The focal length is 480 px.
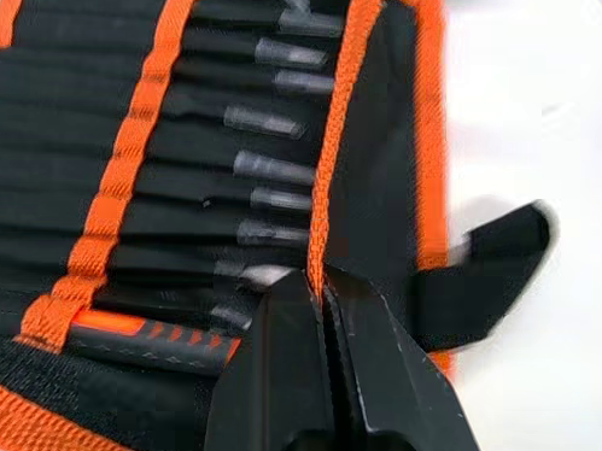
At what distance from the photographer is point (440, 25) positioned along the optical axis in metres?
0.182

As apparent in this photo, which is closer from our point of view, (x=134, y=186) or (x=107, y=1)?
(x=134, y=186)

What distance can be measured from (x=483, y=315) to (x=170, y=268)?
3.00 inches

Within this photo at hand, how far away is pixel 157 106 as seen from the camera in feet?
0.478

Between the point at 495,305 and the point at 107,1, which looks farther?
the point at 107,1

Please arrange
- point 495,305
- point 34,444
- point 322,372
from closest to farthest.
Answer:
1. point 322,372
2. point 34,444
3. point 495,305

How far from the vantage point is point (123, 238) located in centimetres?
12.2

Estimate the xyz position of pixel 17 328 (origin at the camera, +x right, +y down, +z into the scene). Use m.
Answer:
(-0.063, 0.023, 0.100)

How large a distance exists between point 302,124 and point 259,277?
52 mm

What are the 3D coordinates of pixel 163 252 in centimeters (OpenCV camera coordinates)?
(-3.5, 0.7, 12.0)

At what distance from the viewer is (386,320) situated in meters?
0.072

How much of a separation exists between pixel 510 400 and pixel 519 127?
95 mm

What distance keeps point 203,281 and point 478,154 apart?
10.0 centimetres

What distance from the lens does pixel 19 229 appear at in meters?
0.120

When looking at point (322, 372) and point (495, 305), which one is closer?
point (322, 372)

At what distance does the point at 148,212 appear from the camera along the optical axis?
0.125 metres

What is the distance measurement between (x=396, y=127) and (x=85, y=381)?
11.0 centimetres

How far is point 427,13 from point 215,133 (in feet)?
0.316

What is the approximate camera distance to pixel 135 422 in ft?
0.304

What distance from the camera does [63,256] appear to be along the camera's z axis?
0.116 meters

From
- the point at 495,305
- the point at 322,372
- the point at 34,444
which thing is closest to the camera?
the point at 322,372

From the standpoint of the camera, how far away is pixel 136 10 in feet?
0.542

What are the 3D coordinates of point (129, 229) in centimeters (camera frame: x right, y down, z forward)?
(-4.5, 0.1, 12.2)
